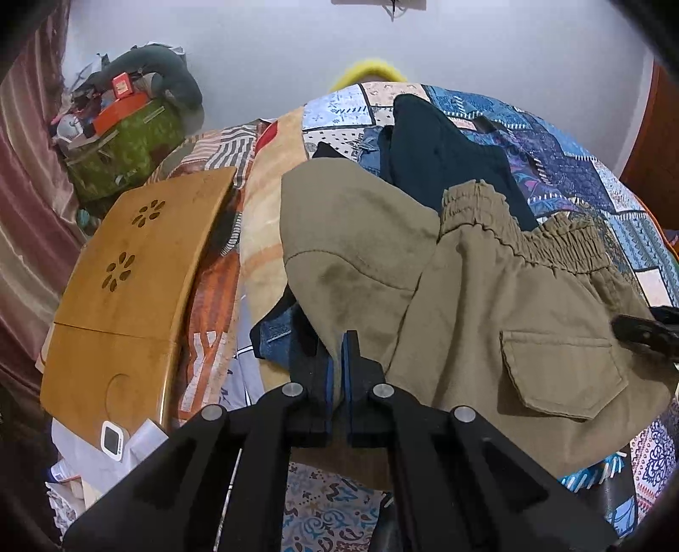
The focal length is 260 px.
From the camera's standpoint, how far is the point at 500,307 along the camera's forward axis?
0.411 ft

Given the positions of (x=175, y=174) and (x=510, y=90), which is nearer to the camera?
(x=175, y=174)

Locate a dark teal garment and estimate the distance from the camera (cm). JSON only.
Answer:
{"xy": [446, 148], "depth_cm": 25.0}

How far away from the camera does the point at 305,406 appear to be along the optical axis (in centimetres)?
7.3

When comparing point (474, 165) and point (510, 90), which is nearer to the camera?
point (474, 165)

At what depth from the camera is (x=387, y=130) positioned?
281 mm

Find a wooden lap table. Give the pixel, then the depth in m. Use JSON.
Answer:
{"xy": [127, 289], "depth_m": 0.283}

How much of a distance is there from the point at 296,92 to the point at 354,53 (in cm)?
34.3

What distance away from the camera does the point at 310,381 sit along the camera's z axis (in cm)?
8.3

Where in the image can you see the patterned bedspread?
(564, 169)

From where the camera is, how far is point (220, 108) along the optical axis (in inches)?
41.18

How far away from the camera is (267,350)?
178 mm

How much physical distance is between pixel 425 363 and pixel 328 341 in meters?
0.049

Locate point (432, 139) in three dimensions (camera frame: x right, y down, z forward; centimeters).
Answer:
(9.6, -14.0, 23.4)

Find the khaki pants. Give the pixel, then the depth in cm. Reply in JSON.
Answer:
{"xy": [487, 297], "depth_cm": 12.9}

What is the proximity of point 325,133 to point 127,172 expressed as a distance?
3.338ft

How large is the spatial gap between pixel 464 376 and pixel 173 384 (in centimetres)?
28.7

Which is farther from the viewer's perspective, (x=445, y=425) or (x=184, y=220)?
(x=184, y=220)

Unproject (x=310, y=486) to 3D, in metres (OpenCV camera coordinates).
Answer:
(-0.022, 0.158, 0.146)

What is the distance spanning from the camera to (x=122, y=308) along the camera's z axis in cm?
26.4

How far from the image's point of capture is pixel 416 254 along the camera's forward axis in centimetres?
14.8

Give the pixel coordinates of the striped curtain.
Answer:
(25, 212)
